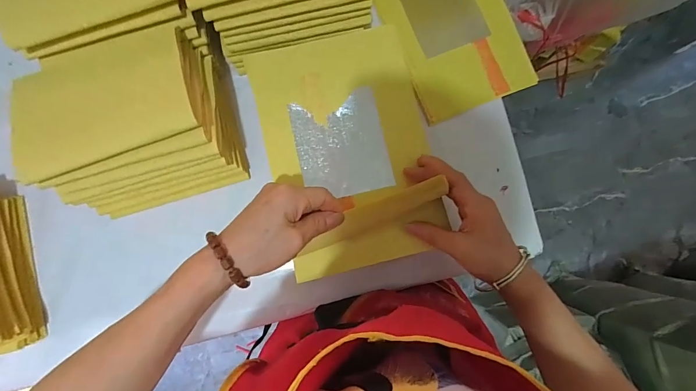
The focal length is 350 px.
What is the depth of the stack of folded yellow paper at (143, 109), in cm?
36.0
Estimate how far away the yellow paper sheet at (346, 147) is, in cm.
34.6
